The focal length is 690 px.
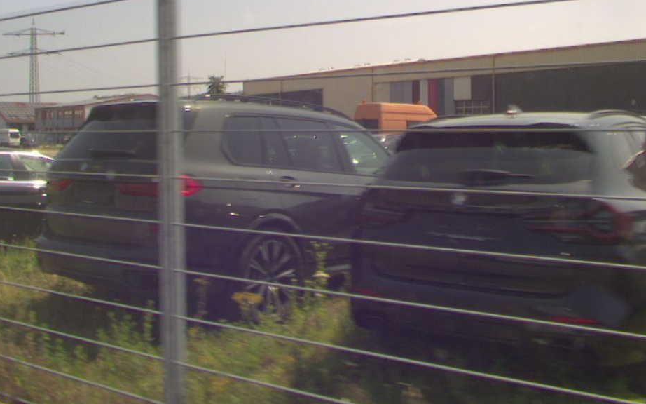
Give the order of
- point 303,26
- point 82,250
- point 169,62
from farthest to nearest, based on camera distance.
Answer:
point 82,250 → point 169,62 → point 303,26

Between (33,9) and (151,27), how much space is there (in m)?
0.88

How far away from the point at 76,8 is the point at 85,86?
0.38 meters

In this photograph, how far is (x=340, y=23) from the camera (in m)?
2.52

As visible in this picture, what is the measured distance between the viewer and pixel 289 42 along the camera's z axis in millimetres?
2623

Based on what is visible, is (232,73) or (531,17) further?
(232,73)

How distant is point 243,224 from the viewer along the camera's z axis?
537cm

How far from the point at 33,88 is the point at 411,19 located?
2121 mm

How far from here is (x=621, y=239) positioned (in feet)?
11.7

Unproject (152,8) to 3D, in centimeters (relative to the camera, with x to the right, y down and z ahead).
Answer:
(-79, -85, 310)

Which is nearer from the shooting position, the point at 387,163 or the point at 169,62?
the point at 387,163

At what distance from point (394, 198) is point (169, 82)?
3.98 ft

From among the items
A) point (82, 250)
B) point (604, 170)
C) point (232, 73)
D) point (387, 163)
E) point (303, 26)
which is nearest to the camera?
point (604, 170)

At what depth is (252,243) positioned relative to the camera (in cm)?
534

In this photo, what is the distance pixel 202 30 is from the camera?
2.83 metres

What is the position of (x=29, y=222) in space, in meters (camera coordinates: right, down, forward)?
(-1.52, 0.10, 3.58)

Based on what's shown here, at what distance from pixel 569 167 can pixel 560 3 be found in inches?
19.6

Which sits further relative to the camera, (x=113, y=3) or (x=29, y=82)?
(x=29, y=82)

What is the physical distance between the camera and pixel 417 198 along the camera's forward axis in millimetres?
2445

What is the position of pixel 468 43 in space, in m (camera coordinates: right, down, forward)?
(0.49, -0.51, 2.28)

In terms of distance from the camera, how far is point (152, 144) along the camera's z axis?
10.3 ft

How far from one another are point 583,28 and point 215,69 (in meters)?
1.45

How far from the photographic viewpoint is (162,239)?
4933 mm
